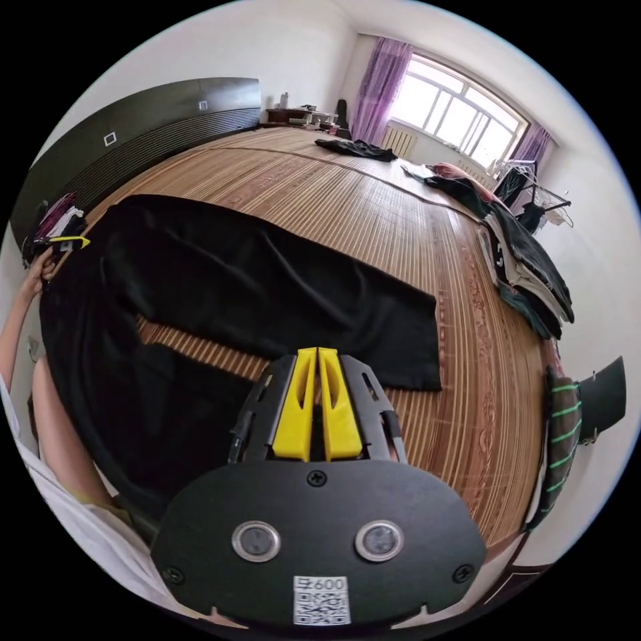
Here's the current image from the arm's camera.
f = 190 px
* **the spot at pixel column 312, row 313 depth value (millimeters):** 257
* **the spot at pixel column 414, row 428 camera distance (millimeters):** 202
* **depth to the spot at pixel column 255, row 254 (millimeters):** 286
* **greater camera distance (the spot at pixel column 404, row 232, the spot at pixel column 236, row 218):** spot at pixel column 404, row 232
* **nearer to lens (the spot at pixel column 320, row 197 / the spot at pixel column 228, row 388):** spot at pixel column 228, row 388
